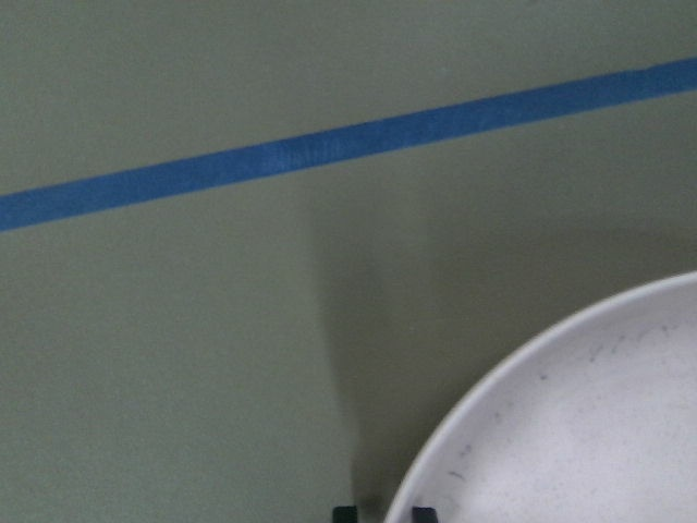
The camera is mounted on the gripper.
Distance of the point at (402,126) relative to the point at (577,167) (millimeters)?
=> About 59 mm
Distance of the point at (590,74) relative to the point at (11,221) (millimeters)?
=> About 186 mm
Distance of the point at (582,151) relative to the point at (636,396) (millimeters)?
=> About 81 mm
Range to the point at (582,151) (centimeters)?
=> About 16.4 cm
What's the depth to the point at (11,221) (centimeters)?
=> About 15.2 cm
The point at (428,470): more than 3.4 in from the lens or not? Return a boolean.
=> True
